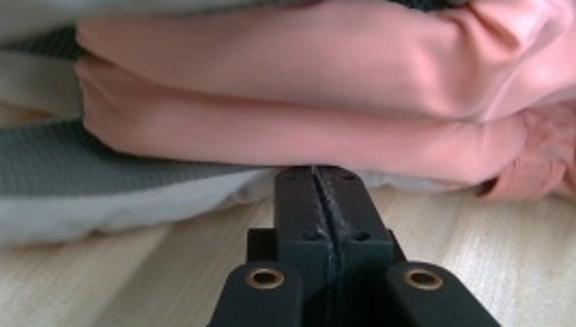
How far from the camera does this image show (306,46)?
92 millimetres

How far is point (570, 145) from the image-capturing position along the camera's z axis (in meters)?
0.131

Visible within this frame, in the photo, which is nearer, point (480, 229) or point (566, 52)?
point (566, 52)

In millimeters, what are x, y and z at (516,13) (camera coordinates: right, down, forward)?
(45, -30, 94)

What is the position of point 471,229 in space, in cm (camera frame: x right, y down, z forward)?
(5.7, 2.1, 14.7)

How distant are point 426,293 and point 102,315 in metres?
0.078

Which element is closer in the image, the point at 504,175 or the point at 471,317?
the point at 471,317

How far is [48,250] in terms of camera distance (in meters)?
0.111

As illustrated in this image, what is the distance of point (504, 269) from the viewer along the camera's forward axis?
14.4 cm

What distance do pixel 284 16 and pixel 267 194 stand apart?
42mm

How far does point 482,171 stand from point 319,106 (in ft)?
0.167

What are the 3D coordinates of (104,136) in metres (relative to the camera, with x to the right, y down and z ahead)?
(-0.035, -0.005, 0.088)

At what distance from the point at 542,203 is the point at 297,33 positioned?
0.377 ft

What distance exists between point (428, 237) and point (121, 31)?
10.4 cm

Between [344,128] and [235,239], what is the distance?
0.044 meters

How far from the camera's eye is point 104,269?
11.3 cm

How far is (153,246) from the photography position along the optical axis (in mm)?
118

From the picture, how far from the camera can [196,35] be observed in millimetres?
90

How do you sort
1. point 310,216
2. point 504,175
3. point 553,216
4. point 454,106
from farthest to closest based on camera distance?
point 553,216 > point 504,175 > point 454,106 > point 310,216

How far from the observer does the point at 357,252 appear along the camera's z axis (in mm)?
77

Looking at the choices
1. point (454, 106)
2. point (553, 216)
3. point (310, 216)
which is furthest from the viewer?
point (553, 216)

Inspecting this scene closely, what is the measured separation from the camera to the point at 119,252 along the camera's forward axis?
0.115 meters
